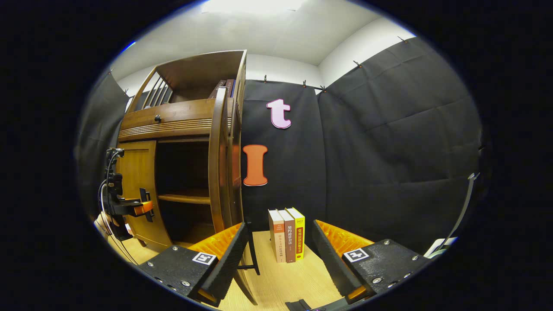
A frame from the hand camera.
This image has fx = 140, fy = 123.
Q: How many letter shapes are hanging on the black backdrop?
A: Two letters.
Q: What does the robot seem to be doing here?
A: It seems to be reaching toward a few upright objects on the table, perhaps to grasp one.
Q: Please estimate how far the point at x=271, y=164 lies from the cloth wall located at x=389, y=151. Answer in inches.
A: 30.4
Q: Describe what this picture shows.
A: A fisheye view shows two orange and black gripper fingers over a light wooden surface with some books standing on it, a brown wooden cabinet on the left, and black cloth behind with two letters on it.
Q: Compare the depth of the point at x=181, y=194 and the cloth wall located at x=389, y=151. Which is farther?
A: cloth wall located at x=389, y=151
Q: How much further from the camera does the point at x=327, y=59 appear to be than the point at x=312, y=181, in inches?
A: 27.3
